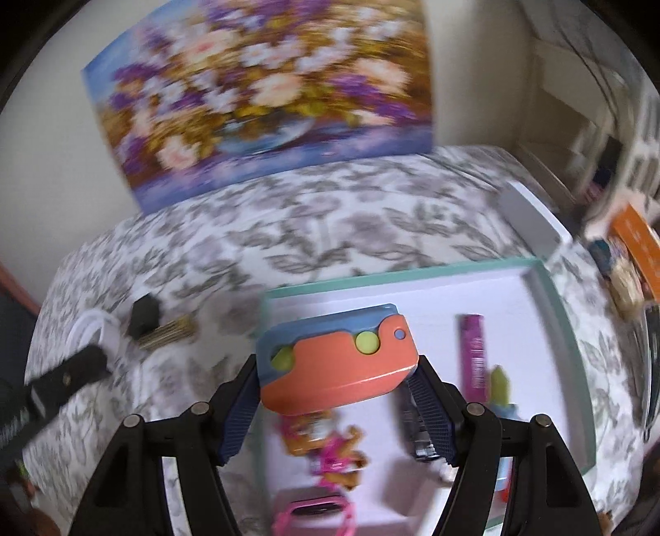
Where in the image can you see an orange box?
(635,243)

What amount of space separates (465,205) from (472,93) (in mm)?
267

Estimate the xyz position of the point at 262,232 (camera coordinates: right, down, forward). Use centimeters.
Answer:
(-8.8, -7.1, 29.8)

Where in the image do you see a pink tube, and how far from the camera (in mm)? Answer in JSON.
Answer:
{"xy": [474, 355], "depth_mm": 181}

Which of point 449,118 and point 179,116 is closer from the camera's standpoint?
point 179,116

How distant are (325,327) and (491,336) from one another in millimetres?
174

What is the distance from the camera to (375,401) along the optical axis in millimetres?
185

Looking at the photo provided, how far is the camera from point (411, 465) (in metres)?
0.15

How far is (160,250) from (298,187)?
9.40 inches

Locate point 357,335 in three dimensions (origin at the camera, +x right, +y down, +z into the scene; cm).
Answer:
(1.0, 1.8, 10.3)

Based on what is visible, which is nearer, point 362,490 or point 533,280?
point 362,490

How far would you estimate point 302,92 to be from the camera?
0.921 feet

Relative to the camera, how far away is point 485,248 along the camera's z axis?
0.819 feet

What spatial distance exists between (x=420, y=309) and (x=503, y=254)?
0.432ft

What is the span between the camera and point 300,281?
258mm

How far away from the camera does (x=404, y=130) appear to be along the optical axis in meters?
0.33

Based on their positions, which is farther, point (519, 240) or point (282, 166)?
point (282, 166)

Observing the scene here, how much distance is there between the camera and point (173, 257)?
12.19 inches

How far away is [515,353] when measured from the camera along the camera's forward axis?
0.602ft
